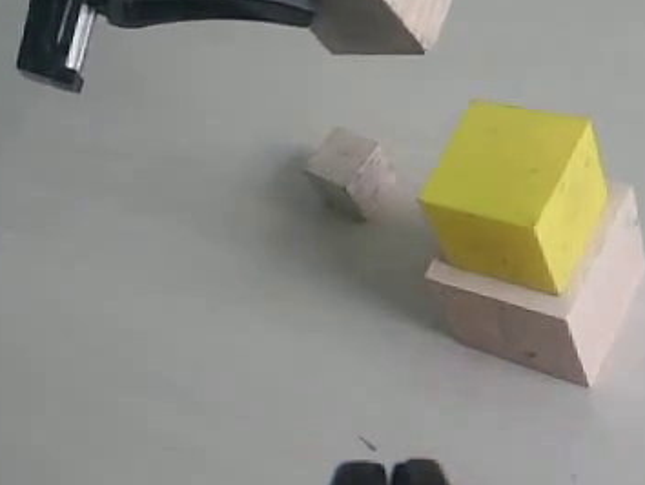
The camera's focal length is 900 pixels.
depth from camera for the spot at x=454, y=405
Approximately 19.6 inches.
What's the depth to the spot at x=613, y=265?
Approximately 17.7 inches.
Which is further off, the spot at x=514, y=460 or the spot at x=573, y=157?
The spot at x=514, y=460.
